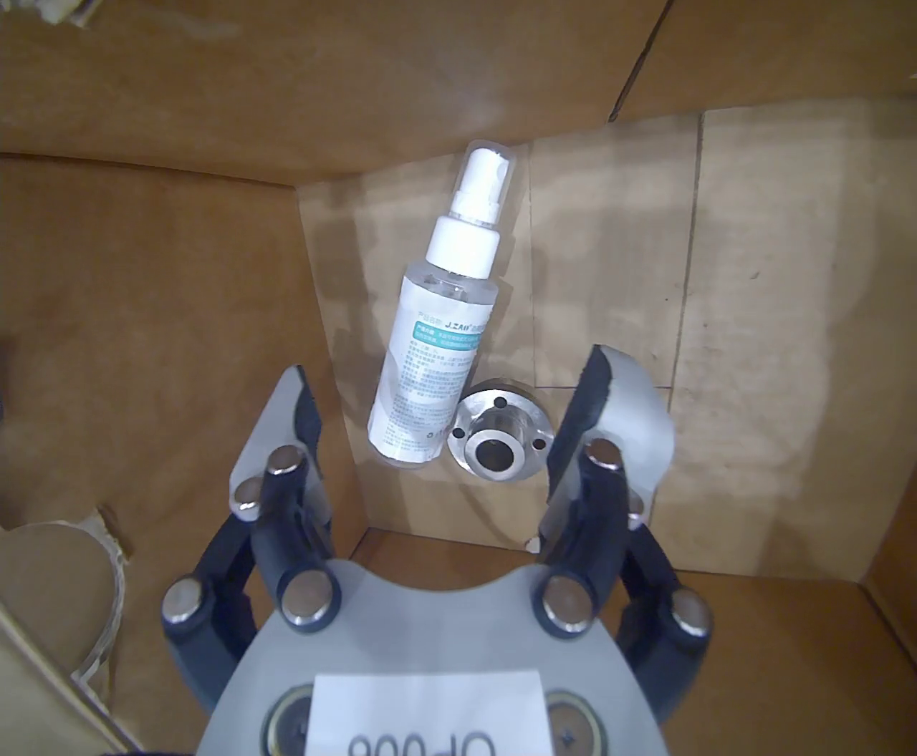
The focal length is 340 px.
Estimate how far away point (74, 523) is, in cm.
9.0
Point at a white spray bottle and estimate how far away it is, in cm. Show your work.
Position in the image: (447, 300)
Edge pixels: (401, 289), (488, 318)
Span in the image = √((488 − 401)² + (318 − 289)²) = 92 px
Actual span ≈ 3.6 cm
Depth = focal length × actual span ÷ span in the image = 340 × 3.6 ÷ 92 = 13.3 cm
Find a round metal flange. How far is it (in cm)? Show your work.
Position in the image: (501, 437)
Edge pixels: (486, 479), (517, 389)
Span in the image = √((517 − 486)² + (479 − 389)²) = 95 px
Actual span ≈ 4.7 cm
Depth = focal length × actual span ÷ span in the image = 340 × 4.7 ÷ 95 = 16.8 cm
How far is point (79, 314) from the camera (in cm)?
9.0
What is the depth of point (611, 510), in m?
0.071
